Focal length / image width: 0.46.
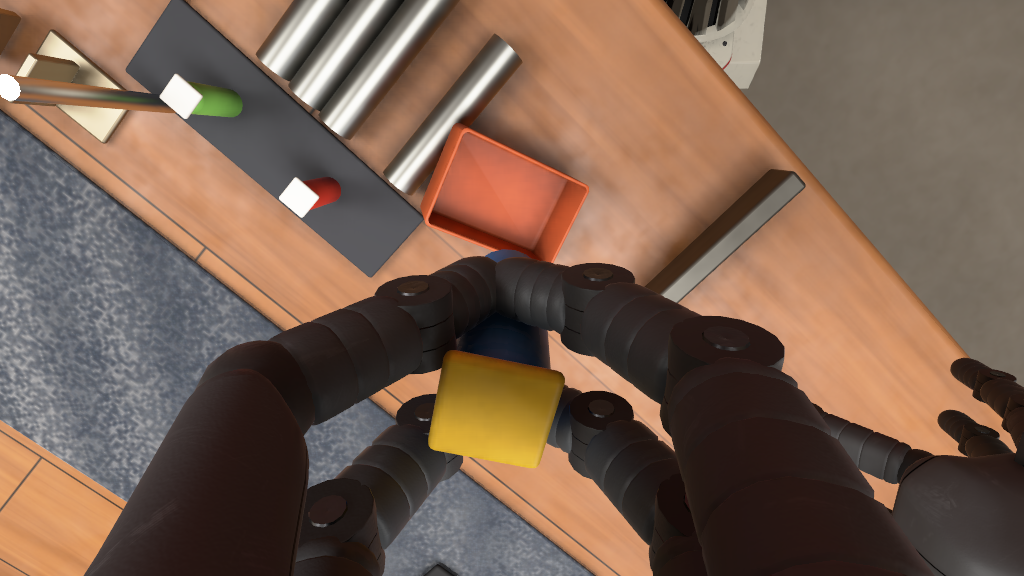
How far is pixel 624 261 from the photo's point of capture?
0.526m

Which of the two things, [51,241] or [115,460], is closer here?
[51,241]

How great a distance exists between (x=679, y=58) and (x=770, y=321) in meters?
0.298

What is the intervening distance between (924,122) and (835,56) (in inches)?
11.19

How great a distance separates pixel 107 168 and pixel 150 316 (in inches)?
6.24

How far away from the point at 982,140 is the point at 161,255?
170.0cm

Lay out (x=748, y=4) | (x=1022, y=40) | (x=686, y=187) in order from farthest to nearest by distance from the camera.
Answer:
(x=1022, y=40)
(x=748, y=4)
(x=686, y=187)

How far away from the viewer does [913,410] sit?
1.898ft

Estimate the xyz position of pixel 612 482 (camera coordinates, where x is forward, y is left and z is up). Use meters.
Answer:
(0.108, -0.022, -0.043)

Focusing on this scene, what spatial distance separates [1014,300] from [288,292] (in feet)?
5.835

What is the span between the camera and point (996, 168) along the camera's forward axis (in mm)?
1218

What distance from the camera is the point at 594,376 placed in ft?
1.856

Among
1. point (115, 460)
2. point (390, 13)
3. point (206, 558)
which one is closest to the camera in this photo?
point (206, 558)

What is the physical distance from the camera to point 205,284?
1.728ft

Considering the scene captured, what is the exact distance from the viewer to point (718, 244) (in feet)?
1.560

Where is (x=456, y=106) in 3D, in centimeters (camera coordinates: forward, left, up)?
(44.8, 5.1, 16.6)

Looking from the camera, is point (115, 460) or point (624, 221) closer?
point (624, 221)

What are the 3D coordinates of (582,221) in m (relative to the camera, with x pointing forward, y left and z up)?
(0.514, -0.074, 0.070)

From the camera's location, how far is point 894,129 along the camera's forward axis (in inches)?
46.91

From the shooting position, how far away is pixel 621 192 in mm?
505

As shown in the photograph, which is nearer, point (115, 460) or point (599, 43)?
point (599, 43)

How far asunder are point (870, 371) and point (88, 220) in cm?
86.9

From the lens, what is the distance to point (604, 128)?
487mm
